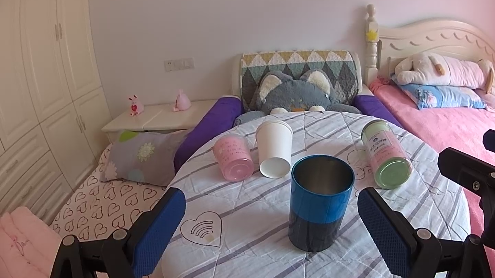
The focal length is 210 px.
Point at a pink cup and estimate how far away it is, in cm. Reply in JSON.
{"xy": [233, 156], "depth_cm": 34.0}
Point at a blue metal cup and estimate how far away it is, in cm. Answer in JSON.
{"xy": [321, 203], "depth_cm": 18.2}
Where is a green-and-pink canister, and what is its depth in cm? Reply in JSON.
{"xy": [386, 160], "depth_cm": 28.2}
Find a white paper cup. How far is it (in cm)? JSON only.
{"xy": [273, 152], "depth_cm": 34.5}
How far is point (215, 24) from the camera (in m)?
1.22
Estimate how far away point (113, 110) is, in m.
1.59
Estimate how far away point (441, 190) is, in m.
0.26
